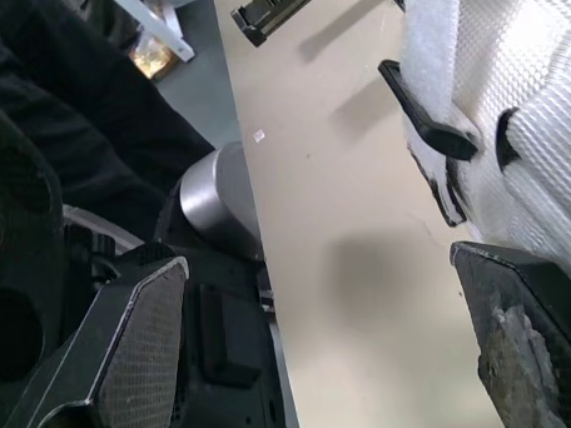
Does the surface at (346, 177) or the surface at (97, 324) sit farther from the camera?
Answer:
surface at (346, 177)
Does the surface at (351, 132) or the surface at (3, 269) sit farther from the camera?
Answer:
surface at (351, 132)
Does the surface at (292, 69) or the surface at (557, 160) sit farther from the camera?
Answer:
surface at (292, 69)
I want to know how far the surface at (222, 212) is from the camera. Measure in mm.
Answer:
366
Estimate, in the real 3D scene, the distance from the surface at (292, 69) to the surface at (222, 212). Measure in mm.
Answer:
153
Between the surface at (557, 160) and the surface at (346, 177), what's the distance (mm)?
Answer:
130
